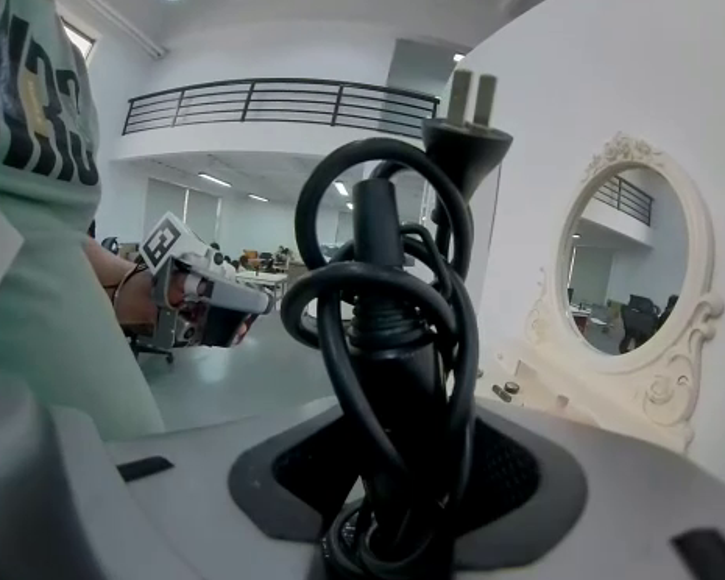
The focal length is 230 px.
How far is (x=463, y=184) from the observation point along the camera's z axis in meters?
0.084

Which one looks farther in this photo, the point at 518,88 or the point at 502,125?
the point at 502,125

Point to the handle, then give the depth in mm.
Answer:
[376, 343], 83 mm

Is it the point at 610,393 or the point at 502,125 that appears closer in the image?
the point at 610,393

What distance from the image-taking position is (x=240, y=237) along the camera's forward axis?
5.730 meters

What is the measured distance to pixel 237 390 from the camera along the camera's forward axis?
1.687m

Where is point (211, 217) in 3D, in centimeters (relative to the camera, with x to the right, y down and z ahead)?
(-394.1, -180.9, 557.4)

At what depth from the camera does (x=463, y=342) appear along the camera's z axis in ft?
0.279

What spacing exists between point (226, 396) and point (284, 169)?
3.848 metres

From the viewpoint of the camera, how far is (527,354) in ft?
2.393

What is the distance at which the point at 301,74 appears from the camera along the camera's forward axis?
3.048 meters

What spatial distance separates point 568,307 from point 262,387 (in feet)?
6.655

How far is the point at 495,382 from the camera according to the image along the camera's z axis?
0.686 meters

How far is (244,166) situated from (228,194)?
1.993 m

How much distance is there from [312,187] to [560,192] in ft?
3.332

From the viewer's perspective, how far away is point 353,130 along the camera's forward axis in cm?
315.9

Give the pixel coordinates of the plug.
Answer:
(463, 125)

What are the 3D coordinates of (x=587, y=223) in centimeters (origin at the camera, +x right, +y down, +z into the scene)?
(75.7, -22.9, 56.6)
